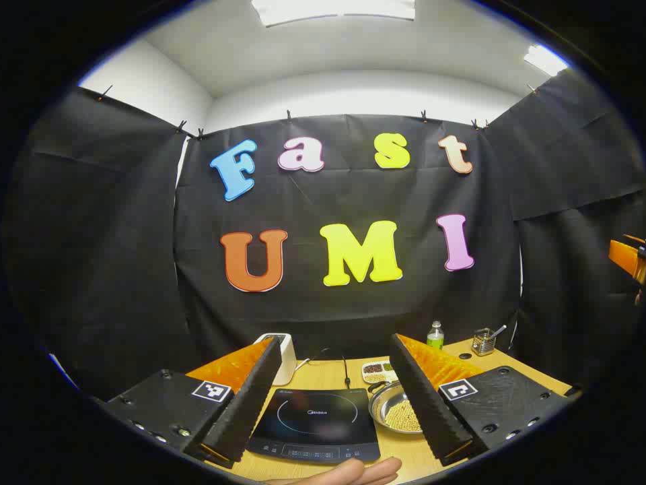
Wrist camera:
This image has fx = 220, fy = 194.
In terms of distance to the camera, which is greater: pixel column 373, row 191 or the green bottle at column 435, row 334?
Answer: pixel column 373, row 191
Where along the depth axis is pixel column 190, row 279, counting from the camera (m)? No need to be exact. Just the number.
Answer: 0.89
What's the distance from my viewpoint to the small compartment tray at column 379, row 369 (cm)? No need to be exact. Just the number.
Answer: 62
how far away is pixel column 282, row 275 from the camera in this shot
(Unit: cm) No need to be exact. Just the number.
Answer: 89
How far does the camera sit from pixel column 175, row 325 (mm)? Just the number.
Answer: 741
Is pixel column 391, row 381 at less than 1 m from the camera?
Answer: yes
